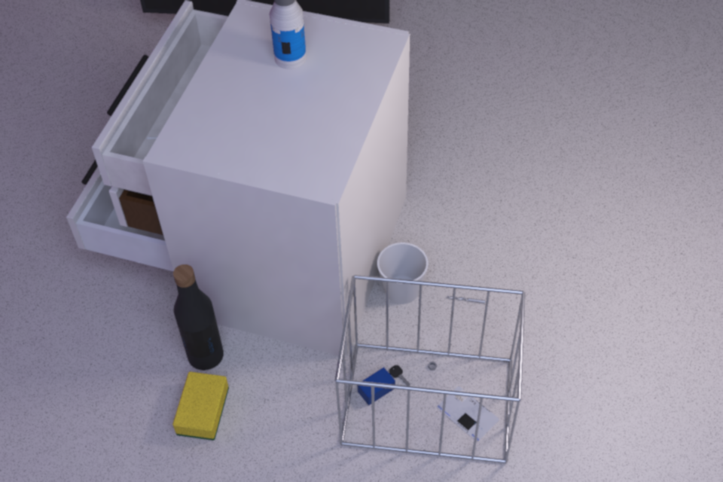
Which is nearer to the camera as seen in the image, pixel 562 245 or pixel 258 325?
pixel 258 325

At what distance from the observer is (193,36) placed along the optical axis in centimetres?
165.5

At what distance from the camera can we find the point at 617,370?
164.1 centimetres

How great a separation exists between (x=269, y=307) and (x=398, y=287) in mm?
217

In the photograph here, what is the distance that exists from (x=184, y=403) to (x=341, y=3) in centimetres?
88.0

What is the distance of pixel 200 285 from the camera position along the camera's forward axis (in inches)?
64.00

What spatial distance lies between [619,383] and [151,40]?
1.195 m

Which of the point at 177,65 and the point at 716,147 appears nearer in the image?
the point at 177,65

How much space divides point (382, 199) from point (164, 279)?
1.366 ft

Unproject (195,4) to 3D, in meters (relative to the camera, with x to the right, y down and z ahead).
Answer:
(-0.336, -0.479, 2.058)

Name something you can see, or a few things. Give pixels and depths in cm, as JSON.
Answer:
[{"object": "key", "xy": [398, 373], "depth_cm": 164.0}, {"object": "card", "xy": [468, 414], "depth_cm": 159.7}]

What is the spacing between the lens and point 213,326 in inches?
62.43

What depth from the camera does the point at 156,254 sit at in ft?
5.328

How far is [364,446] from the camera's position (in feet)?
5.123

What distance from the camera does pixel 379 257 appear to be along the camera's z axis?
1.691m

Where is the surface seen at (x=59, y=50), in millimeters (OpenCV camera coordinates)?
(-634, -400, 2134)

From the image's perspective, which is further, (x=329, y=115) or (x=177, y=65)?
(x=177, y=65)

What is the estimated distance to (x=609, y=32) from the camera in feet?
7.005
